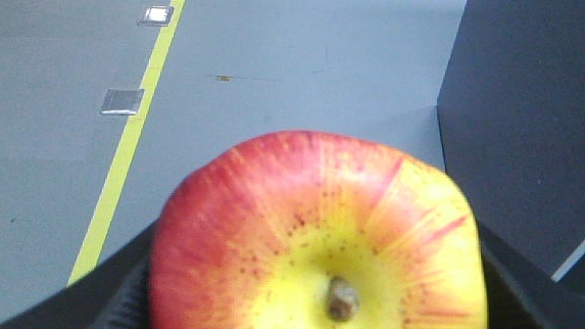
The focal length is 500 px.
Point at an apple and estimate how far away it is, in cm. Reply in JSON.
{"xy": [315, 255], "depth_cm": 9.2}
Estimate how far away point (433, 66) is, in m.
1.789
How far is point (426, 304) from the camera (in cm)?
8.9
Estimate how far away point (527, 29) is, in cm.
94.0
